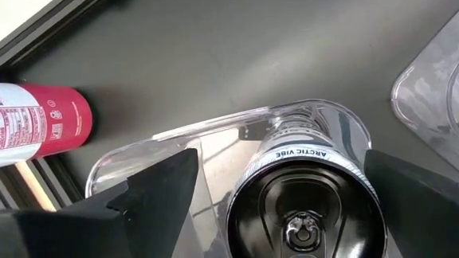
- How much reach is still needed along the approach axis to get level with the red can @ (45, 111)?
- The gripper's remaining advance to be level with the red can @ (45, 111) is 9.9 centimeters.
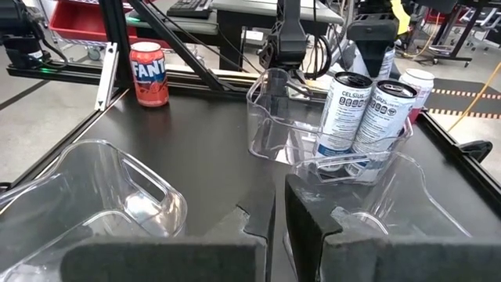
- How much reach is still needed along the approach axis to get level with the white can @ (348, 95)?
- The gripper's remaining advance to be level with the white can @ (348, 95) is 22.3 centimeters.
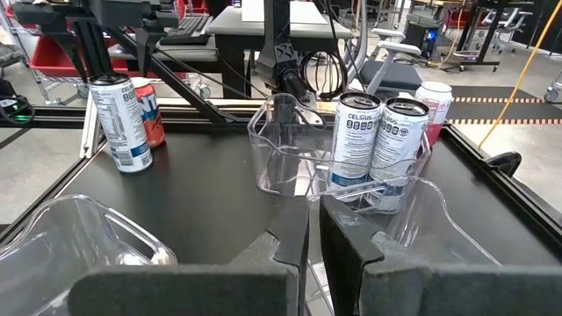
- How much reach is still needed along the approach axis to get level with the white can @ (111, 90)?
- The gripper's remaining advance to be level with the white can @ (111, 90) is 32.3 centimeters.
